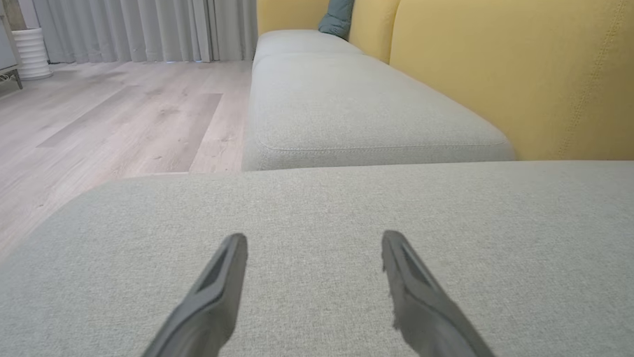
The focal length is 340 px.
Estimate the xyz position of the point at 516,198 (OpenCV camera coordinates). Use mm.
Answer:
(229, 23, 393)

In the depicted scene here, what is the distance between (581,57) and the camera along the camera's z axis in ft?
2.049

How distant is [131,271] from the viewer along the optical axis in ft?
0.934

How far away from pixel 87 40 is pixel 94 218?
386.5 cm

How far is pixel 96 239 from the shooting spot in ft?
1.082

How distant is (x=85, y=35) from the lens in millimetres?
3354

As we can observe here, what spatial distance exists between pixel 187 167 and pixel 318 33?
1.501 metres

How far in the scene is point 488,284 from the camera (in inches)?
10.59

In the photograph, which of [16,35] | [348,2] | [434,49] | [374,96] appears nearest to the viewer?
[374,96]

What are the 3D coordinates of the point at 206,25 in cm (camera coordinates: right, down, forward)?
(-107.1, -147.2, 341.7)

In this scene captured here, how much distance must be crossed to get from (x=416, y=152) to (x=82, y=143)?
1524mm

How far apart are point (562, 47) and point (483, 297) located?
2.042 ft

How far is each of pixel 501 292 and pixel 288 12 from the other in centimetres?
280.4

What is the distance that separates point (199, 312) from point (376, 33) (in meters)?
1.885

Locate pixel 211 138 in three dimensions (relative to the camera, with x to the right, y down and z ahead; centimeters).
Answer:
(-49.4, -18.7, 162.3)

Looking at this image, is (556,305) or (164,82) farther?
(164,82)

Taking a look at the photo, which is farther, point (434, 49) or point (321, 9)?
point (321, 9)

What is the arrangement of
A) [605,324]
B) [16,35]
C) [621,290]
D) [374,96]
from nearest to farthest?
1. [605,324]
2. [621,290]
3. [374,96]
4. [16,35]

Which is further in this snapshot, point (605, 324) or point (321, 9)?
point (321, 9)

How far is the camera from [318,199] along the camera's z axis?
1.284ft

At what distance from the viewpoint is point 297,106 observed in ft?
2.612

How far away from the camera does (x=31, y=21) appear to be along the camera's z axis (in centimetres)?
310.3

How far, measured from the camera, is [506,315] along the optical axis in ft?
0.795
